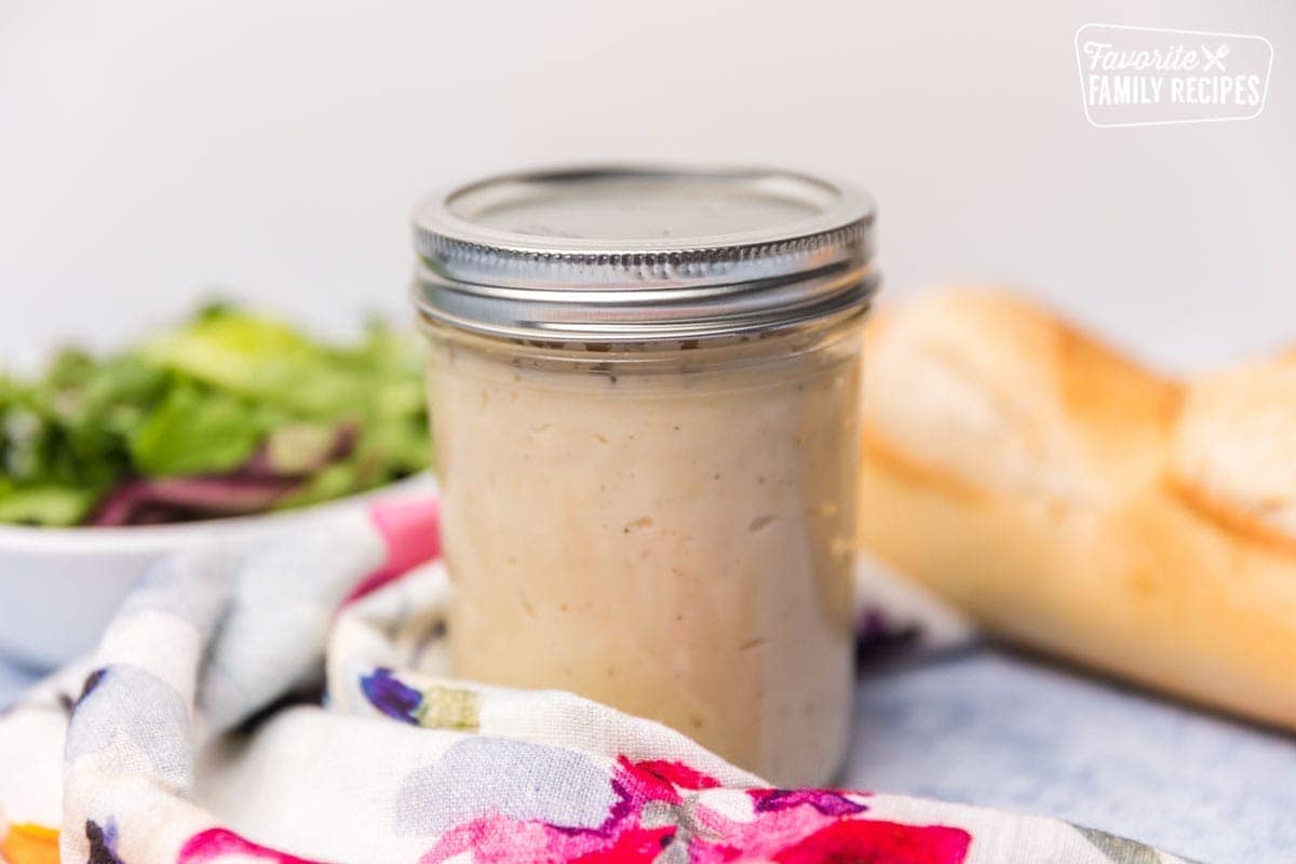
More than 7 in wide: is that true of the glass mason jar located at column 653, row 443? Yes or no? No.
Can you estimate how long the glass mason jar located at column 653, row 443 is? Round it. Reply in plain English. I'd guess 4 in.
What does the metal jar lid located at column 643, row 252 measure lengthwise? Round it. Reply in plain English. Somewhere around 3 in.
